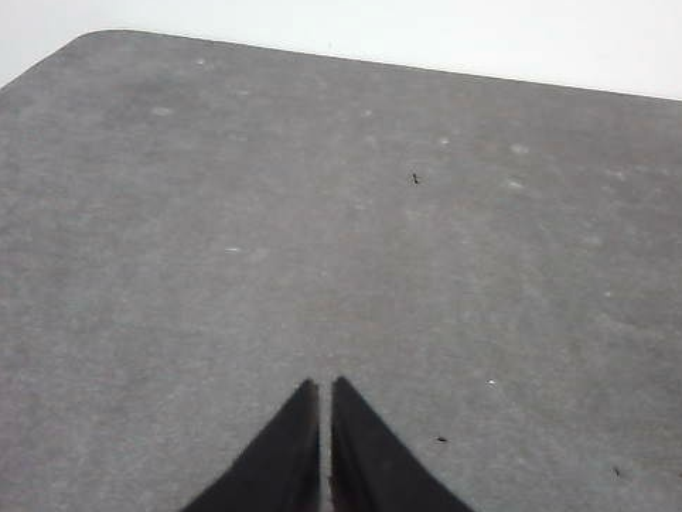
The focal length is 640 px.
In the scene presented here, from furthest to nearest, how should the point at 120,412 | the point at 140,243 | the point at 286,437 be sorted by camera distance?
the point at 140,243 → the point at 120,412 → the point at 286,437

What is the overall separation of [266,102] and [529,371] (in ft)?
1.177

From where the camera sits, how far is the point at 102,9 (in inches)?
26.73

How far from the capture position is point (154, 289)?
0.332 meters

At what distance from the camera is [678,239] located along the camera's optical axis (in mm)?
449

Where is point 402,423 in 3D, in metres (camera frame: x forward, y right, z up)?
(0.277, 0.026, -0.072)

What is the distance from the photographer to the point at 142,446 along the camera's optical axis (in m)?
0.251

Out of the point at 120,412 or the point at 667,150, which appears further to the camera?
the point at 667,150

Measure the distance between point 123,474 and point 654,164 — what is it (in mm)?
500

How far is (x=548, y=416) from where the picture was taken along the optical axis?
0.292 m

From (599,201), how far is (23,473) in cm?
41.4

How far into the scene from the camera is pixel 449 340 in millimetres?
328

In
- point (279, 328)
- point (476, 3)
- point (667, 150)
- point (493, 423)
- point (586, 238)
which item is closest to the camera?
point (493, 423)

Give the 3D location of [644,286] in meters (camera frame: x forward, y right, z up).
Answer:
(0.394, 0.183, -0.018)

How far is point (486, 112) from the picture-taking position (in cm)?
61.5

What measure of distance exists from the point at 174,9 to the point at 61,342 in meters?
0.497

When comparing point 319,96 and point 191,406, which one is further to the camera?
point 319,96

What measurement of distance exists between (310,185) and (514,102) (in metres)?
0.298

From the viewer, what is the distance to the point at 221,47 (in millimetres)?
689

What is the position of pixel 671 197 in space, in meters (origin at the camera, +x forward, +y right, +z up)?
(0.507, 0.256, 0.046)

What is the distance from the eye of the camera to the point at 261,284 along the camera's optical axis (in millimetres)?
347

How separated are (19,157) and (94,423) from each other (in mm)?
252
